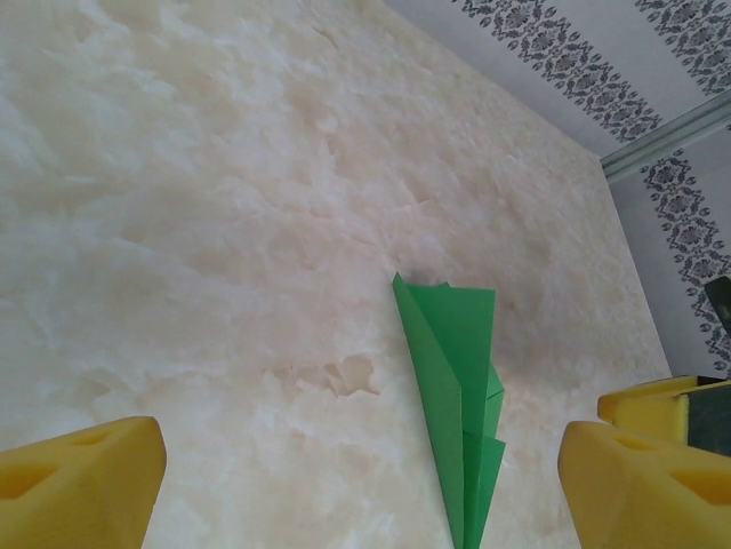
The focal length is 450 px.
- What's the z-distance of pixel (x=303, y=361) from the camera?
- 10.8 inches
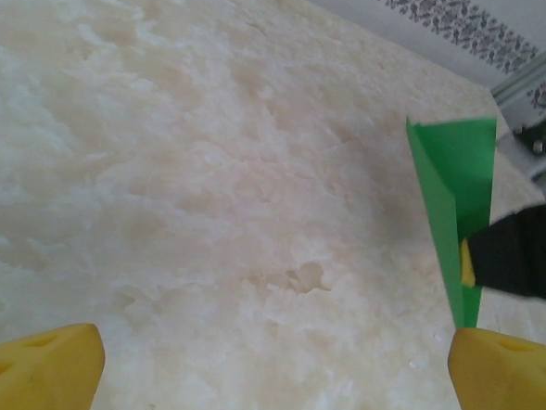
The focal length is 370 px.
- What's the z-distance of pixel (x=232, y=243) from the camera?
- 11.4 inches
